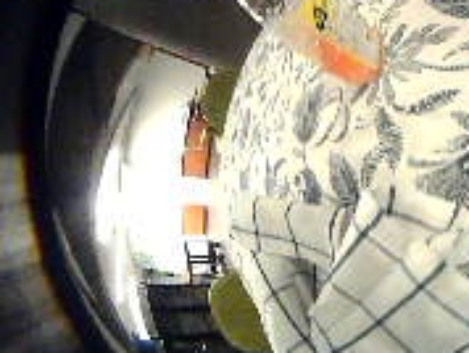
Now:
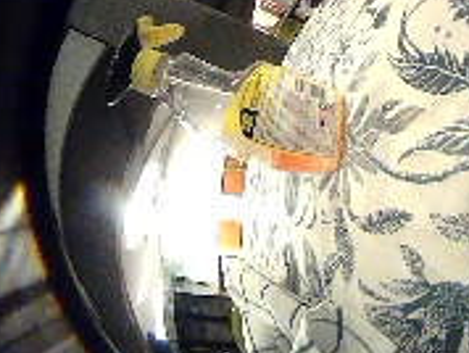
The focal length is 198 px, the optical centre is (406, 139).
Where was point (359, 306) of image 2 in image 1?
[410, 181]
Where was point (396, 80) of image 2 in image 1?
[433, 12]
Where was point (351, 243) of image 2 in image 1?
[398, 130]
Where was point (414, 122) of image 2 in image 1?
[452, 36]
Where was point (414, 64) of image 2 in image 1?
[448, 2]
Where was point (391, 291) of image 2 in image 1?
[445, 152]
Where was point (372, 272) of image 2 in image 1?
[424, 145]
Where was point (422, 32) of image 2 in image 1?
out of view
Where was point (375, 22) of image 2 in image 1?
out of view
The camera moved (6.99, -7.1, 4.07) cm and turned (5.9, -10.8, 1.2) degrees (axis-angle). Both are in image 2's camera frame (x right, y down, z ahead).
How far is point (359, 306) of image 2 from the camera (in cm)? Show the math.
Same point in image 1: (410, 181)
Lens distortion: too large to triangulate
Estimated depth: about 11.8 cm
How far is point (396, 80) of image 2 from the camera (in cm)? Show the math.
Same point in image 1: (433, 12)
Lens distortion: too large to triangulate
Estimated depth: about 15.2 cm
